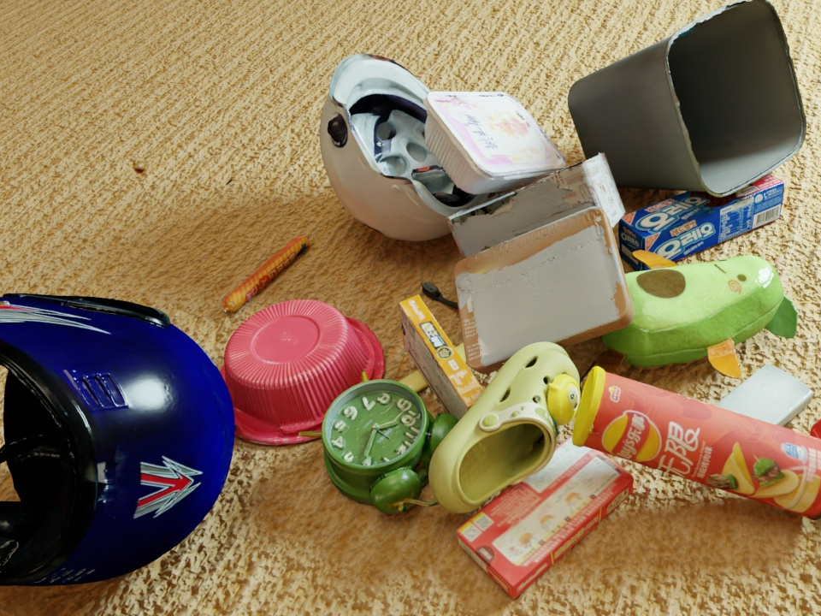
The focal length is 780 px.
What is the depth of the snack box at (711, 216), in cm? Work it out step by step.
Endpoints: (620, 249), (783, 187)
Real size ≈ 21.4 cm
Size in the image = sqrt((783 - 620)^2 + (249 - 187)^2) = 174 px
Depth = focal length * real size / size in the image = 780 * 21.4 / 174 = 95.9 cm
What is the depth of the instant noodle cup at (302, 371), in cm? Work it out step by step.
Endpoints: (221, 371), (384, 371)
Real size ≈ 17.8 cm
Size in the image = 384 - 221 = 163 px
Depth = focal length * real size / size in the image = 780 * 17.8 / 163 = 85.2 cm
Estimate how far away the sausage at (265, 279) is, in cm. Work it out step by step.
Endpoints: (223, 310), (307, 238)
Real size ≈ 14.2 cm
Size in the image = sqrt((307 - 223)^2 + (310 - 238)^2) = 111 px
Depth = focal length * real size / size in the image = 780 * 14.2 / 111 = 99.8 cm
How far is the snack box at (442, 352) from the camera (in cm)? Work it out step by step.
Endpoints: (403, 299), (470, 407)
Real size ≈ 12.8 cm
Size in the image = sqrt((470 - 403)^2 + (407 - 299)^2) = 127 px
Depth = focal length * real size / size in the image = 780 * 12.8 / 127 = 78.6 cm
